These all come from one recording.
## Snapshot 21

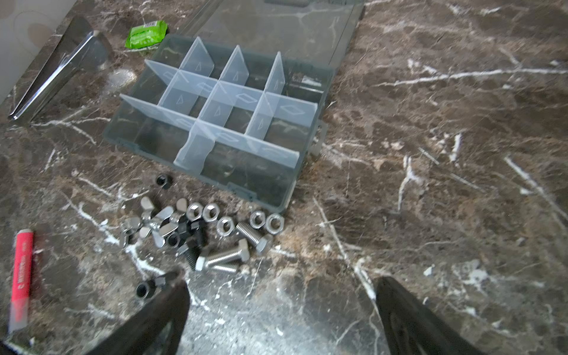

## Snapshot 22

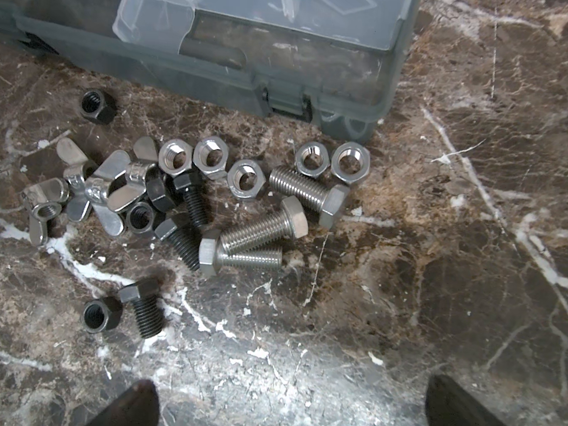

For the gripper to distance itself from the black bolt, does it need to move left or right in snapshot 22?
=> right
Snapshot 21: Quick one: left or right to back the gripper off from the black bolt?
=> right
